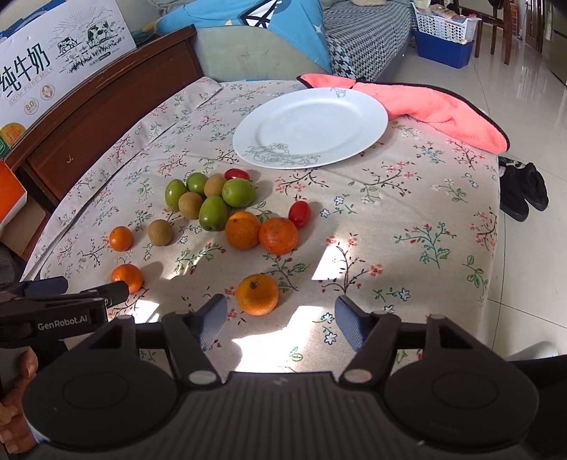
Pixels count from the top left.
<question>depth of the spot at pixel x=211, y=256
No need to be exact. Reply in plain English.</question>
<answer>The range from the camera to the spot at pixel x=211, y=256 is 24 cm.</answer>
<question>I'd like the distance from the camera to the spot at pixel x=431, y=63. No need to be exact. Reply in plain English.</question>
<answer>In camera coordinates, the spot at pixel x=431, y=63 has a depth of 118 cm.</answer>
<question>Can you tell how far the spot at pixel x=335, y=346 is from the camera? No need to be exact. Reply in plain English.</question>
<answer>From where the picture was taken, the spot at pixel x=335, y=346 is about 17 cm away.</answer>
<question>What's the camera's distance to the spot at pixel x=251, y=223? No need to be exact. Reply in plain English.</question>
<answer>The spot at pixel x=251, y=223 appears at a camera distance of 22 cm.</answer>
<question>how far away is the spot at pixel x=340, y=67 from the camera in this shot
No need to be exact. Reply in plain English.</question>
<answer>The spot at pixel x=340, y=67 has a depth from the camera of 49 cm.</answer>
<question>Say the depth of the spot at pixel x=272, y=90. No need to be exact. Reply in plain English.</question>
<answer>Along the camera's viewing axis, the spot at pixel x=272, y=90 is 46 cm out.</answer>
<question>Say how far the spot at pixel x=251, y=223 is from the spot at pixel x=340, y=67. No need to be exact. Reply in plain English.</question>
<answer>The straight-line distance between the spot at pixel x=251, y=223 and the spot at pixel x=340, y=67 is 49 cm.</answer>
